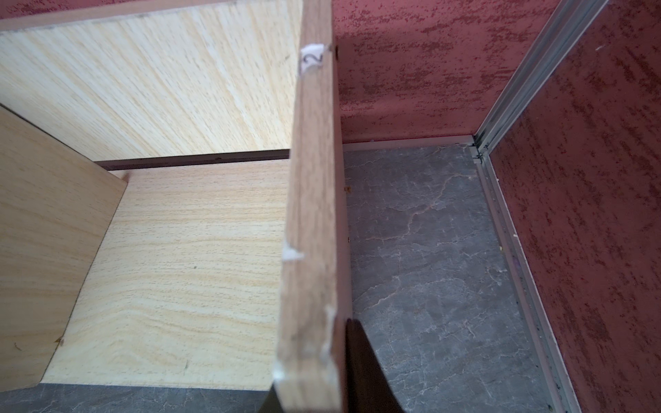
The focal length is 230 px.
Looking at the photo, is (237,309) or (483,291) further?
(483,291)

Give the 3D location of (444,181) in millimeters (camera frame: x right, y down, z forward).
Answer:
(231, -36, 454)

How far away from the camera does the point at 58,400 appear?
363mm

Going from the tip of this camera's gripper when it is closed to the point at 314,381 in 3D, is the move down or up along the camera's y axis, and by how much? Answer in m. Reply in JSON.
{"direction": "up", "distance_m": 0.019}

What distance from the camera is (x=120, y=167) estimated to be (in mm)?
204

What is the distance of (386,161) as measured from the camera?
0.488 m

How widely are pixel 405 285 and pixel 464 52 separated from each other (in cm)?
36.2

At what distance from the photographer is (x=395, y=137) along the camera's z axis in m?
0.529

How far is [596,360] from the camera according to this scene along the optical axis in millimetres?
313

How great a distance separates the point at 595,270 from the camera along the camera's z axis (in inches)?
12.13

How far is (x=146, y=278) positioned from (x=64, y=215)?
0.068 m

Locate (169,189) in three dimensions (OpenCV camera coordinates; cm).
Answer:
(-13.4, -0.9, 19.7)

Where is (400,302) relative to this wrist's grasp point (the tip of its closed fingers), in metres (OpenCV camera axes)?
(0.119, 0.101, 0.278)

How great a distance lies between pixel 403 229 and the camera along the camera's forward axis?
0.423m

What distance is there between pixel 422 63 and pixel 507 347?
427 millimetres

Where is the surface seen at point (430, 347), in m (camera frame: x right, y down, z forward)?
(0.155, 0.203, 0.345)

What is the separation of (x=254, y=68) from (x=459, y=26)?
36.2 cm

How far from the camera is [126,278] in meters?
0.171

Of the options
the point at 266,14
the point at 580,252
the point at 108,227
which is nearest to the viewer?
the point at 266,14

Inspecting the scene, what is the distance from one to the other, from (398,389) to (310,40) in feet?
1.325

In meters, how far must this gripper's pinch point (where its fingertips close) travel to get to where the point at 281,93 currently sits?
0.114

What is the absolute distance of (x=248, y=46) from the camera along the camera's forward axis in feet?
0.352

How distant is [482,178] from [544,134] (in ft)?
0.365

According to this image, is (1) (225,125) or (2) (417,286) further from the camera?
(2) (417,286)

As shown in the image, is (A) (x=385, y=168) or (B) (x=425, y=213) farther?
(A) (x=385, y=168)

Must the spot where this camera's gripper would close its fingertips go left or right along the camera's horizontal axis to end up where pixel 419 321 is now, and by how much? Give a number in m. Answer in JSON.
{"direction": "right", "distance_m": 0.143}

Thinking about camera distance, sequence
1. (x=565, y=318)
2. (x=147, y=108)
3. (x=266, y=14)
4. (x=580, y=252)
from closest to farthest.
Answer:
(x=266, y=14)
(x=147, y=108)
(x=580, y=252)
(x=565, y=318)
